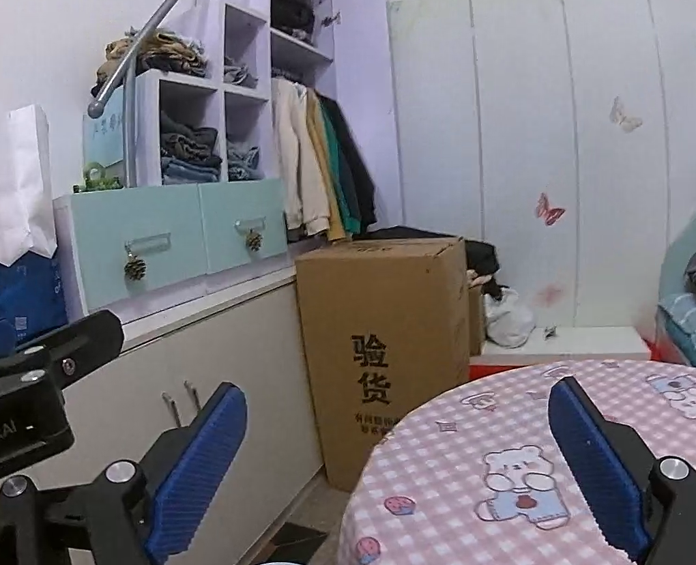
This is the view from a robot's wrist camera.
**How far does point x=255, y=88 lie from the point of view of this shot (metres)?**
About 1.307 metres.

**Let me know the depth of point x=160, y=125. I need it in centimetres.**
About 93.4 centimetres.

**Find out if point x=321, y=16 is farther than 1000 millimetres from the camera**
Yep.

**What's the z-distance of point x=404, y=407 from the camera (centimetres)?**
About 119.3 centimetres.

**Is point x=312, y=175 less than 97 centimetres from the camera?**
Nope.

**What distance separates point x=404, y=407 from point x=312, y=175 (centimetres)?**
About 79.1 centimetres.

